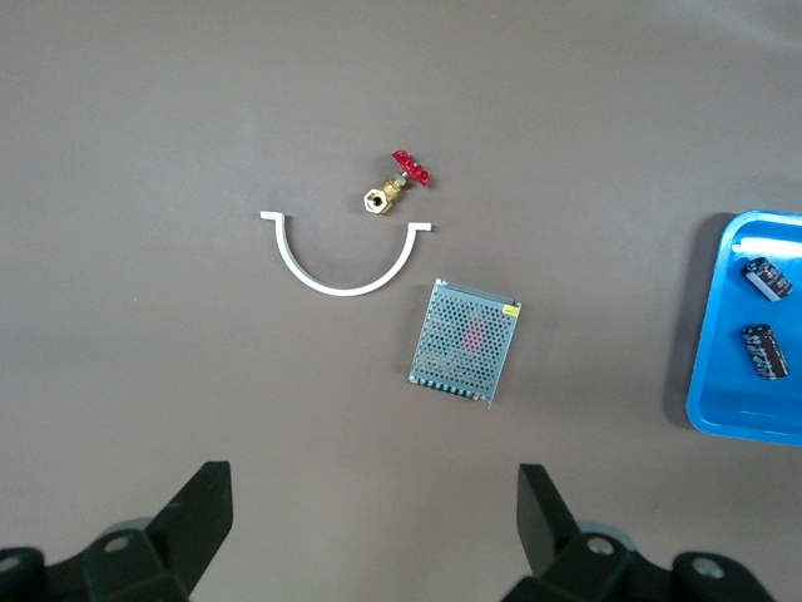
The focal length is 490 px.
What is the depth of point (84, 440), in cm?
62.5
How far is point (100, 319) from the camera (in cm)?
60.4
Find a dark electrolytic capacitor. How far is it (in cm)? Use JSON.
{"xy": [767, 356], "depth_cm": 55.7}
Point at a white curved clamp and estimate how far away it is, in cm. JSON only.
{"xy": [416, 226], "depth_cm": 55.7}
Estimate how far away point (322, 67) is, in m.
0.56
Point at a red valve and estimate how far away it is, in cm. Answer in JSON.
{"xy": [405, 159], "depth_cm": 53.0}
